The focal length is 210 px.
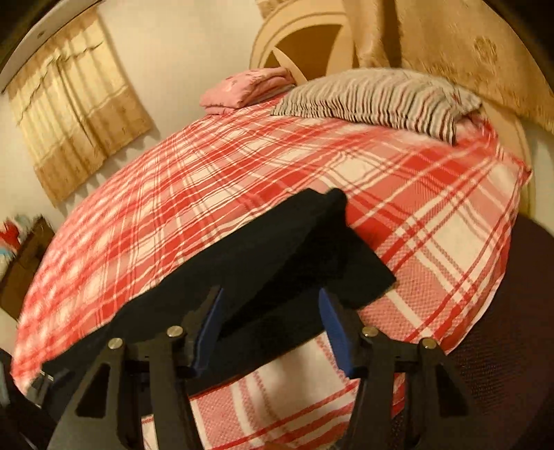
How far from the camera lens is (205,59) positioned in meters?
1.56

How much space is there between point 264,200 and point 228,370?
0.703 feet

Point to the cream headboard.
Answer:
(297, 38)

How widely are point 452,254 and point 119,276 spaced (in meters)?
0.48

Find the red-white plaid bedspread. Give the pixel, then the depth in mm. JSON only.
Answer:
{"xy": [398, 193], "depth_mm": 183}

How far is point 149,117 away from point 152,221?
200.5cm

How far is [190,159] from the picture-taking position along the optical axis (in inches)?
24.42

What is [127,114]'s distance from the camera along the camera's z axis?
1509mm

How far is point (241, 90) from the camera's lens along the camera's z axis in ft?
2.89

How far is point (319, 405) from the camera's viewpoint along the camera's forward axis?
0.09 m

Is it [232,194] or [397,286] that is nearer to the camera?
[397,286]

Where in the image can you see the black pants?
[263, 262]

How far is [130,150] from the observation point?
5.851ft

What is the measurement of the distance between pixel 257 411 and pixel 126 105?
2.42m

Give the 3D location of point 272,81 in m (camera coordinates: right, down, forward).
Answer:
(0.014, -0.835, 0.918)

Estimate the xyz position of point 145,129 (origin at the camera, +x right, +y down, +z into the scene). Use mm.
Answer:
(-1277, -1102, 1702)

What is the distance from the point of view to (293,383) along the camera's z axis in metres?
0.11

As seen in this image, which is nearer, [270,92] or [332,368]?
[332,368]

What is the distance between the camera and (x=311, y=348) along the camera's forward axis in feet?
0.39

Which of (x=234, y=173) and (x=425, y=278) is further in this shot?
(x=234, y=173)
